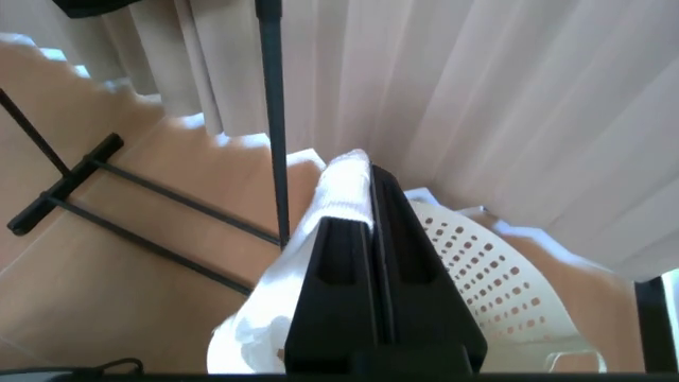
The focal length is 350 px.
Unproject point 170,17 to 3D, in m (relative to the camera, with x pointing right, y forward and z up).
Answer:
(-0.458, 0.940, 0.476)

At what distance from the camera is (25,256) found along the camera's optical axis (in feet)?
3.04

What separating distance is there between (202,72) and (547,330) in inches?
40.98

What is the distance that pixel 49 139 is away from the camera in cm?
116.0

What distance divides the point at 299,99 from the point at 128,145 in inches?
25.22

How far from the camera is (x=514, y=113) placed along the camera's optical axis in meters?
0.76

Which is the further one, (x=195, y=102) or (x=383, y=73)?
(x=195, y=102)

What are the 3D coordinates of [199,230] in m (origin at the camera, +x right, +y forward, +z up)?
(-0.404, 1.017, -0.118)

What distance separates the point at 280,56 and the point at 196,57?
65.9cm

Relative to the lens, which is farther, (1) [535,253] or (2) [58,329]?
(1) [535,253]

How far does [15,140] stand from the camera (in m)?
1.15

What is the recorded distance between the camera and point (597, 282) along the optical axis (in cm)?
105.0

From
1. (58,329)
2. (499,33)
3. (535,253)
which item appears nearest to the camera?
(499,33)

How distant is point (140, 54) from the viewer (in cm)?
112.3

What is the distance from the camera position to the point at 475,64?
73.8 cm

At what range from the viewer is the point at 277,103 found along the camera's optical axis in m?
0.44

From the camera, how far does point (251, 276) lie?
37.48 inches

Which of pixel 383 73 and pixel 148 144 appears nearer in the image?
pixel 383 73

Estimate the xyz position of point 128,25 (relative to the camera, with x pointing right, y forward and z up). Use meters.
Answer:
(-0.635, 1.042, 0.503)

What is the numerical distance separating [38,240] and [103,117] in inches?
19.58

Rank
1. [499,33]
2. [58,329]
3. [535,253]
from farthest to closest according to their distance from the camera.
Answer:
[535,253]
[58,329]
[499,33]

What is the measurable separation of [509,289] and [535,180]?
0.32 metres

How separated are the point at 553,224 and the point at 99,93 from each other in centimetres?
165.0
